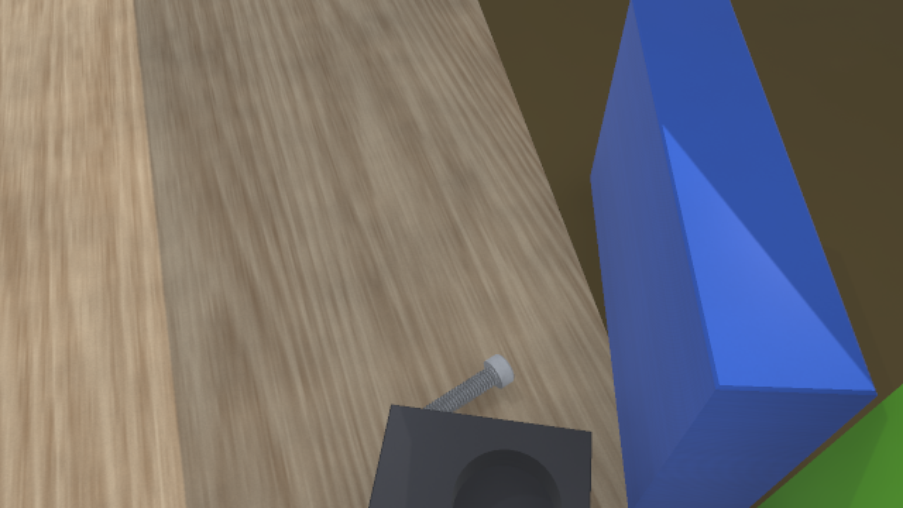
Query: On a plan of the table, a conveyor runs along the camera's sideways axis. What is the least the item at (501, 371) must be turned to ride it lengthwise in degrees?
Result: 34°
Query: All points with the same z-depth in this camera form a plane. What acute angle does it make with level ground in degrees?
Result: 37°
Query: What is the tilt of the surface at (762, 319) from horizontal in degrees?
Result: 0°
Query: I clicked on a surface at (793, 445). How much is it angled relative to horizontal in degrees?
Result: 90°
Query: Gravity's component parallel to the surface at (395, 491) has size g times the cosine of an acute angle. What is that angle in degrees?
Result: 90°
